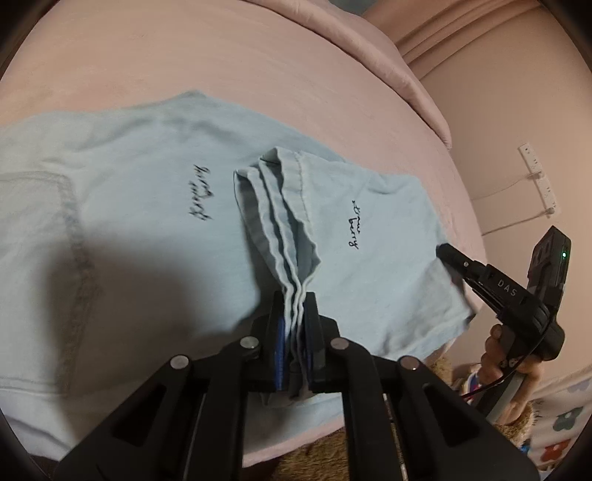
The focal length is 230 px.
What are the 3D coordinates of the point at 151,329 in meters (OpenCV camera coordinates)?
(-0.062, 0.037, 0.078)

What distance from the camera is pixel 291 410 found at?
99 mm

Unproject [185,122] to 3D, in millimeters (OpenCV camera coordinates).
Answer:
(-68, -75, 114)

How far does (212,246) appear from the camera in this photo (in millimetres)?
106

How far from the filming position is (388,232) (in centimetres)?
19.1

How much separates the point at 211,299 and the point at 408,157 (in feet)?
1.253

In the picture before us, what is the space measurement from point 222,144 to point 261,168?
0.097 feet

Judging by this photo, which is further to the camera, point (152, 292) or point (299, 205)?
point (299, 205)

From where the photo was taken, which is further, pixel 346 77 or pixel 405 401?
pixel 346 77

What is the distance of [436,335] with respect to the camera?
17.7 cm

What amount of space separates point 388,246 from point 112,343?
200mm

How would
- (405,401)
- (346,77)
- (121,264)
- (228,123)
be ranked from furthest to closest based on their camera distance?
(346,77)
(228,123)
(121,264)
(405,401)

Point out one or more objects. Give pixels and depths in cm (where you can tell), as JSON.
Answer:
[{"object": "bunched hem layers", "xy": [285, 229], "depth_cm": 12.5}, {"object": "power strip", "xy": [538, 178]}]

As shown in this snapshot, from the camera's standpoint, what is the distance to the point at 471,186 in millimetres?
936

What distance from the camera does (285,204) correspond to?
13.4cm

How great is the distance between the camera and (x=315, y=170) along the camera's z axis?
15.9 centimetres

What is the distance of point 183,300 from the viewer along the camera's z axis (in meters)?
0.091

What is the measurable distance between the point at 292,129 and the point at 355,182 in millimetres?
70
